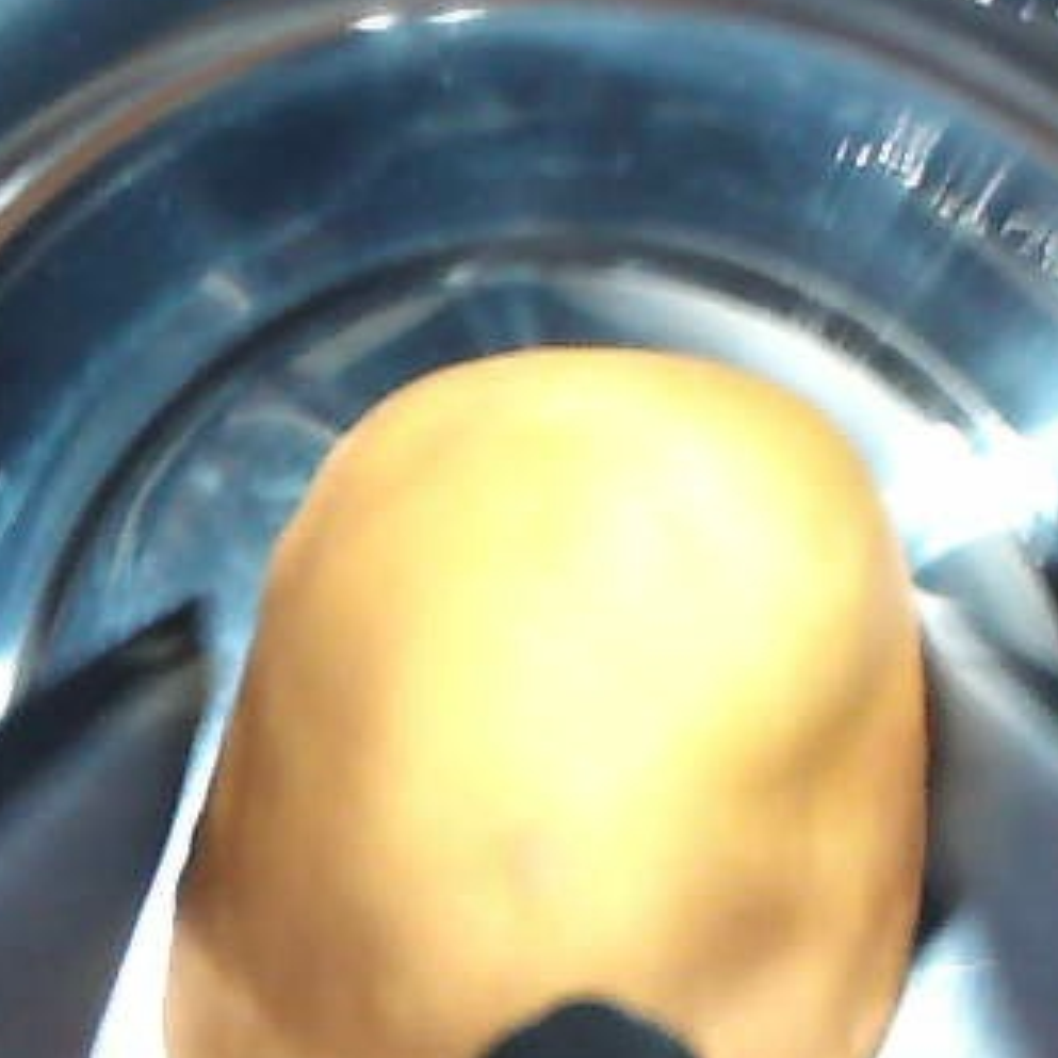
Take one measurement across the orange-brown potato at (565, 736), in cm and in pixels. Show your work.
Physical span ≈ 5.4 cm
Edges: (225, 736), (928, 736)
Apparent span = 928 - 225 = 703 px
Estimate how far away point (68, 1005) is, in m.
0.103
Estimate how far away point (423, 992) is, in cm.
8.6
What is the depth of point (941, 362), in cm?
15.8
